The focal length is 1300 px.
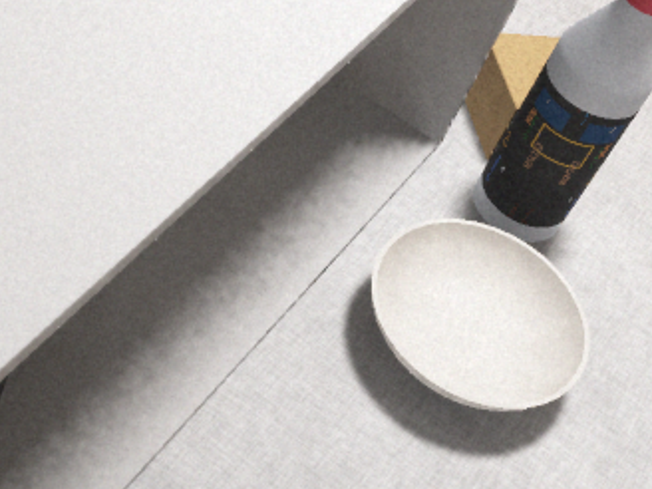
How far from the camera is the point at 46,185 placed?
41.2cm

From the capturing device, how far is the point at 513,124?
813 mm

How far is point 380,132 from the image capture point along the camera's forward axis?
0.862 metres

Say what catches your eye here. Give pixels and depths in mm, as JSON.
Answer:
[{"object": "bottle", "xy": [577, 108], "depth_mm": 762}]

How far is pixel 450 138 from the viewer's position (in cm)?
89.0

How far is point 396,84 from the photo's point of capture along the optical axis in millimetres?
861
